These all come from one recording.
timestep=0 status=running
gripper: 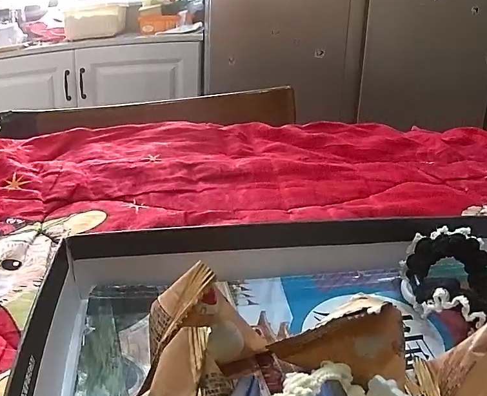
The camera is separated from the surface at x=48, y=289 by twenty-one centimetres.
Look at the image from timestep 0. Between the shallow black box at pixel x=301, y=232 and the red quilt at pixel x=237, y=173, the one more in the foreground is the shallow black box.
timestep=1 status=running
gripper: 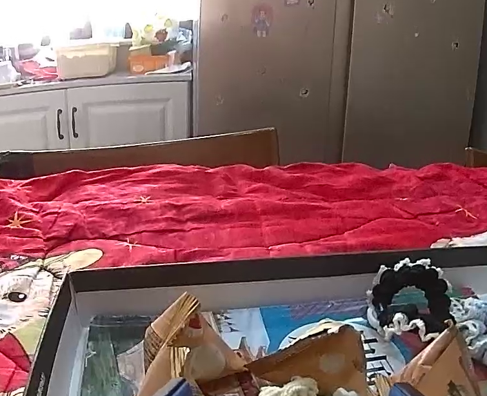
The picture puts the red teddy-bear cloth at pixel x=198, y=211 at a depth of forty-six centimetres.
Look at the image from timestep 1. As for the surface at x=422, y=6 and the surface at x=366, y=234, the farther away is the surface at x=422, y=6.
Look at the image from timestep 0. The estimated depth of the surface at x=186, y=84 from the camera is one hundred sixty-nine centimetres.
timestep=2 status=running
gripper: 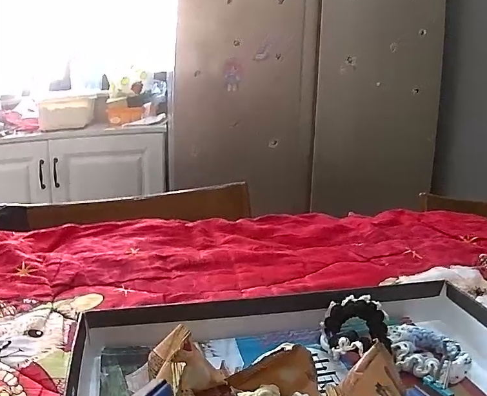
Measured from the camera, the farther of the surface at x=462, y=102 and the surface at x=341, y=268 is the surface at x=462, y=102.
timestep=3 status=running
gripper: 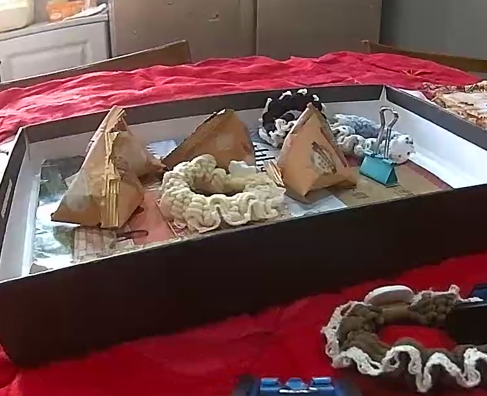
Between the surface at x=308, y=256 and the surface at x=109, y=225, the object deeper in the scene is the surface at x=109, y=225.
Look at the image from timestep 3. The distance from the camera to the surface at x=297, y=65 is sixty-seven centimetres.
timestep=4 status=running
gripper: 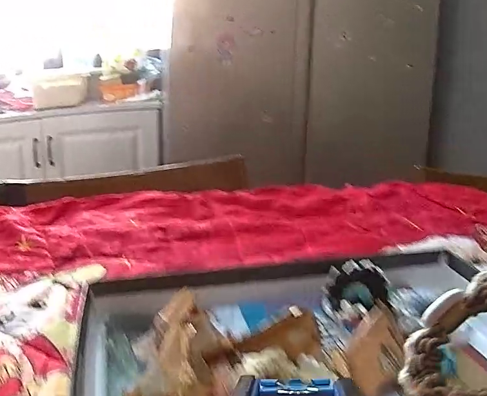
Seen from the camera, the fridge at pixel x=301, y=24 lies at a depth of one hundred forty-five centimetres.
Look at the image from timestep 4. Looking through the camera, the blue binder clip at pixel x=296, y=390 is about twelve centimetres away.
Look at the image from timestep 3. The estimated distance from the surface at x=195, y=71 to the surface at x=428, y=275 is forty-eight centimetres.
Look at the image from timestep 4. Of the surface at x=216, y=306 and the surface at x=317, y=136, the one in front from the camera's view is the surface at x=216, y=306.
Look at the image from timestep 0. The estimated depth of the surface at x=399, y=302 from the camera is twenty-five centimetres.
